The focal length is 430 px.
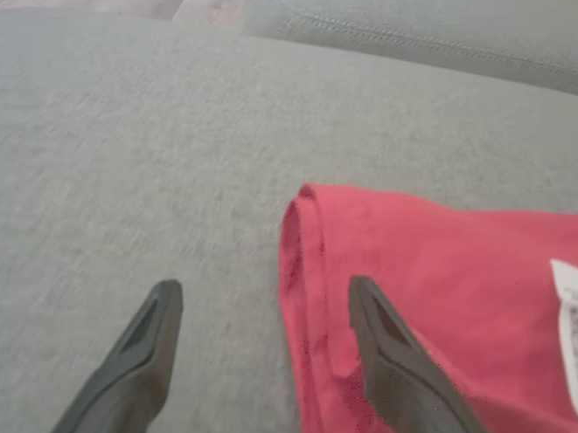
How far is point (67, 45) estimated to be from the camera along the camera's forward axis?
0.859 feet

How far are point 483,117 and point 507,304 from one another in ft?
0.544

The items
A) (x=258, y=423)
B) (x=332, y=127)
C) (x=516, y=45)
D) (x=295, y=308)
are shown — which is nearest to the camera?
(x=258, y=423)

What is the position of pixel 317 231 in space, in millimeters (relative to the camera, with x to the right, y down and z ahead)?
(9, 5, 136)

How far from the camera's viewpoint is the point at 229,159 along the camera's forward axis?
0.191 metres

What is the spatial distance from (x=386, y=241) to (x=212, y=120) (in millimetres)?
118

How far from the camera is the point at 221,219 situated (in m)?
0.163

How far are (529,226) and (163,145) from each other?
0.156 meters

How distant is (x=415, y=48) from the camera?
0.481m

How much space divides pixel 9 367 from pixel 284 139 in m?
0.147

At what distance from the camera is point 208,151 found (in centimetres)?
19.4

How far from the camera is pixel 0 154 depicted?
0.576 feet

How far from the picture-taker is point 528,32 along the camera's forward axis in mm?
508

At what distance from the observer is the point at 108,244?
14.7 cm

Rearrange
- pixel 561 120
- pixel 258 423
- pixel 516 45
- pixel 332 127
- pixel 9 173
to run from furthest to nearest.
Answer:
1. pixel 516 45
2. pixel 561 120
3. pixel 332 127
4. pixel 9 173
5. pixel 258 423

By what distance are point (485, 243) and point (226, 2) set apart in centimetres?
145.9

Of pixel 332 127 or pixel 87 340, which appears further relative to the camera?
pixel 332 127

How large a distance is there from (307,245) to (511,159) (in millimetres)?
147

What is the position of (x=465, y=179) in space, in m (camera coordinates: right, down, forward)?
(0.082, -0.017, 0.206)

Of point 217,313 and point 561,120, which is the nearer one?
point 217,313

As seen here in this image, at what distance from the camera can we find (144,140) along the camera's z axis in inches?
7.65

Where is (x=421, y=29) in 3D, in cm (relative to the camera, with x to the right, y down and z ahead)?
(14.1, -20.1, 48.3)

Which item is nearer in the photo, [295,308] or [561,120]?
[295,308]
